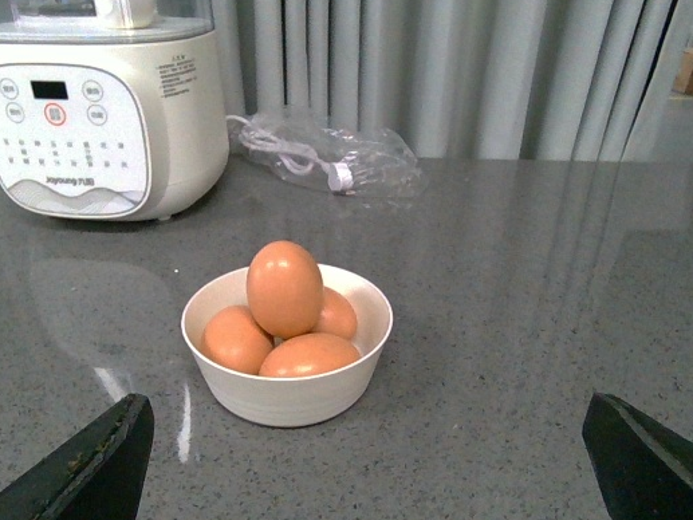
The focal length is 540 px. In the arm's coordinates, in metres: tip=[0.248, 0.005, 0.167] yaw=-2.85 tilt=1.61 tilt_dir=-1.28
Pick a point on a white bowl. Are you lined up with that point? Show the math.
White bowl: pixel (288, 401)
Spot straight below the gripper: below the picture
Error right in the picture ≈ -0.023 m
Error up in the picture ≈ 0.135 m
Picture right, in the arm's axes = (cos(yaw), sin(yaw)) = (cos(-2.85), sin(-2.85)) = (-0.958, -0.287)
Picture up, in the arm's axes = (-sin(yaw), cos(yaw)) = (0.287, -0.958)
Move = error right · picture right + error up · picture up = -0.023 · (-0.958, -0.287) + 0.135 · (0.287, -0.958) = (0.061, -0.123) m
Target = tip + move = (0.248, 0.005) + (0.061, -0.123) = (0.309, -0.118) m
Length of the move = √(0.061² + (-0.123)²) = 0.137 m
Lined up (within 0.02 m)? 0.137 ≥ 0.02, so no
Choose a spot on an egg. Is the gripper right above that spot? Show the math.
Egg: pixel (284, 287)
Spot straight below the gripper: below the picture
Error right in the picture ≈ -0.026 m
Error up in the picture ≈ 0.176 m
Picture right, in the arm's axes = (cos(yaw), sin(yaw)) = (cos(-2.85), sin(-2.85)) = (-0.958, -0.287)
Picture up, in the arm's axes = (-sin(yaw), cos(yaw)) = (0.287, -0.958)
Move = error right · picture right + error up · picture up = -0.026 · (-0.958, -0.287) + 0.176 · (0.287, -0.958) = (0.075, -0.161) m
Target = tip + move = (0.248, 0.005) + (0.075, -0.161) = (0.323, -0.156) m
Length of the move = √(0.075² + (-0.161)²) = 0.178 m
Lined up (within 0.02 m)? 0.178 ≥ 0.02, so no
